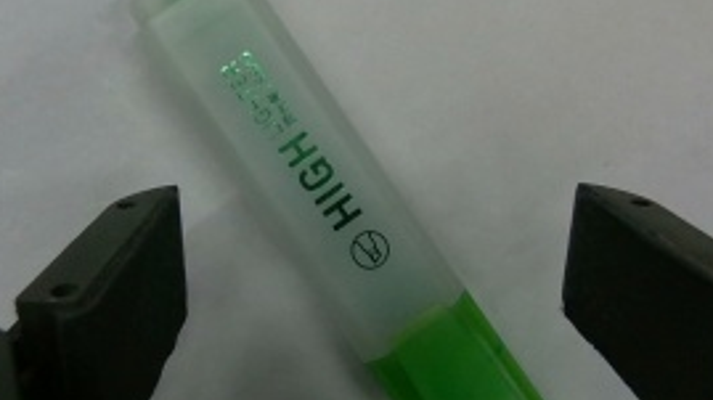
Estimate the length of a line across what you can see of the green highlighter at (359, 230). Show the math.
Actual span ≈ 2.2 cm
Edge pixels: (312, 264), (401, 201)
Apparent span = √((401 − 312)² + (264 − 201)²) = 109 px
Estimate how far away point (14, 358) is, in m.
0.061
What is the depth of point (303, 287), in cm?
11.8
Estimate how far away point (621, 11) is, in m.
0.126
